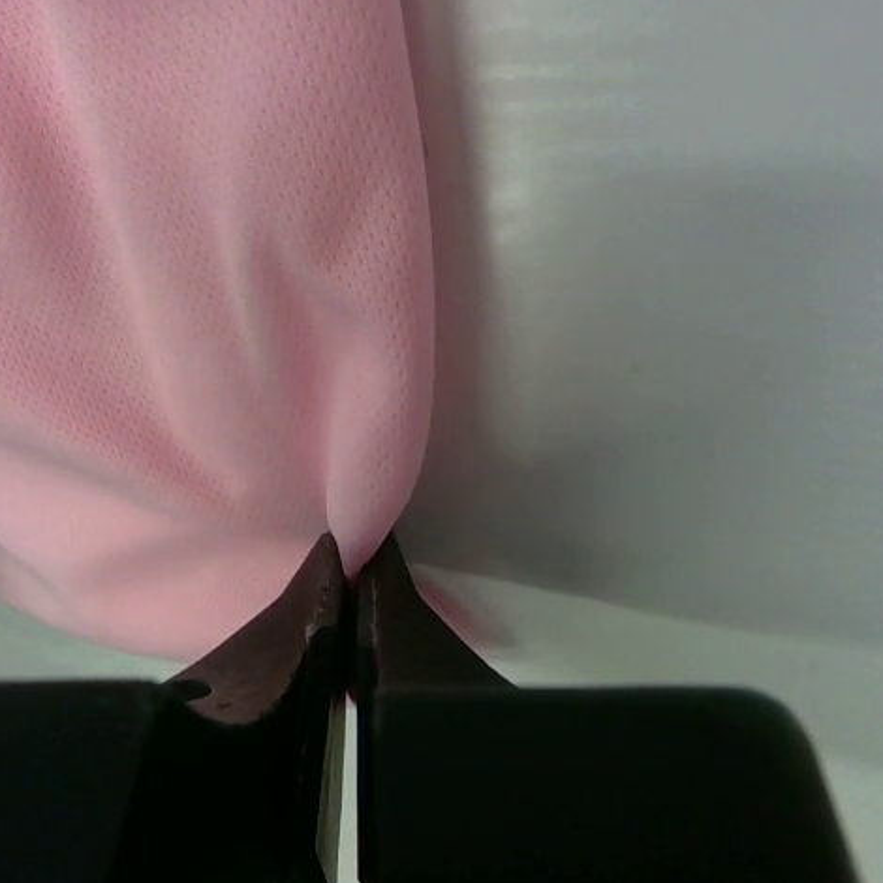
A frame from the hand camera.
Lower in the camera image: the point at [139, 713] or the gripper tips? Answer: In the camera image, the point at [139, 713] appears lower than the gripper tips.
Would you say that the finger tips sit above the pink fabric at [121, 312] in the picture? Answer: No.
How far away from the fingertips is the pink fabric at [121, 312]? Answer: That's about 63 millimetres.
